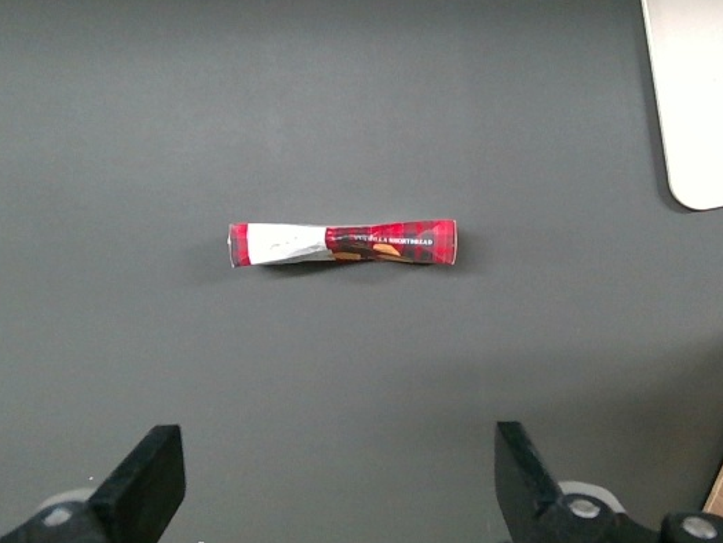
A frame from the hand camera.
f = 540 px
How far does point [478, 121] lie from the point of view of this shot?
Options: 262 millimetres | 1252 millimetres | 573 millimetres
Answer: 573 millimetres
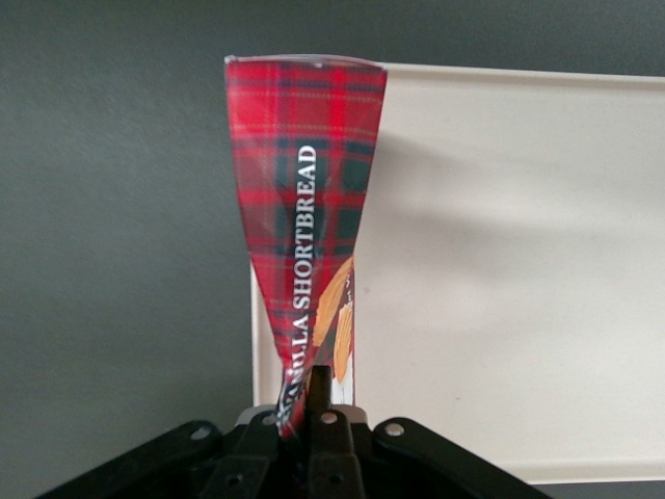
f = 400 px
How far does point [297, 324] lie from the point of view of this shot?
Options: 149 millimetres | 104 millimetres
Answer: 104 millimetres
